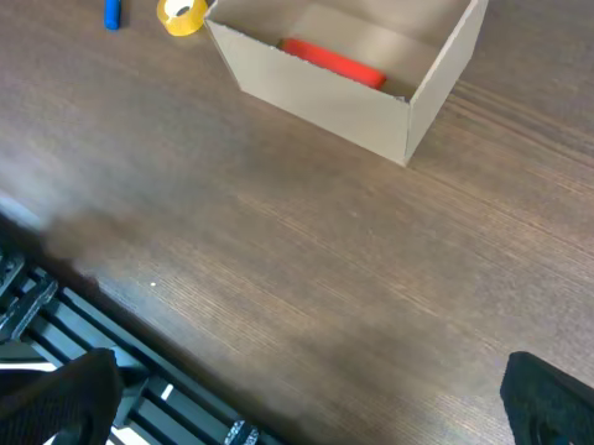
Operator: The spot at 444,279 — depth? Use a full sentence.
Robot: In camera coordinates, the spot at 444,279 has a depth of 13.0 in.
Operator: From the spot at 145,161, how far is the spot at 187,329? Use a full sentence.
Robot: The direct distance between the spot at 145,161 and the spot at 187,329 works out to 7.2 in.
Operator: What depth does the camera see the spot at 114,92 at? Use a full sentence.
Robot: The range from the camera to the spot at 114,92 is 18.3 in.
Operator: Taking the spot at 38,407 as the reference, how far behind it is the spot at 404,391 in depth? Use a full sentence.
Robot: The spot at 404,391 is more remote from the camera than the spot at 38,407 by 9.5 in.
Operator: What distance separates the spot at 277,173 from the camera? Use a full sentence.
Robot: From the lens, the spot at 277,173 is about 15.4 in away.
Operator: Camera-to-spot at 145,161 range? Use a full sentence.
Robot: In this image, the depth of the spot at 145,161 is roughly 16.8 in.
